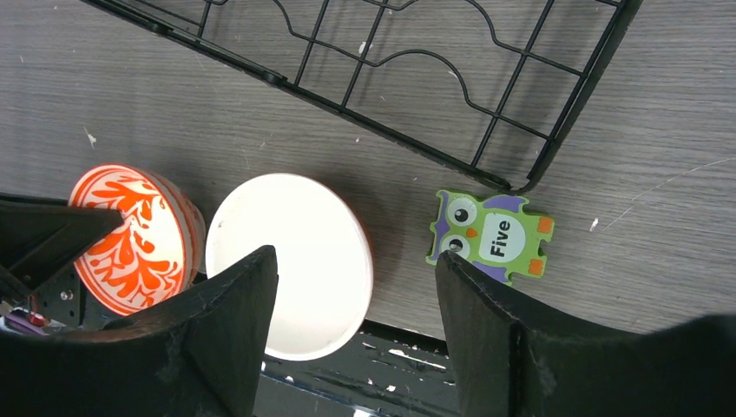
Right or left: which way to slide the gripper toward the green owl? right
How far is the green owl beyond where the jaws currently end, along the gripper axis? 2.2 inches
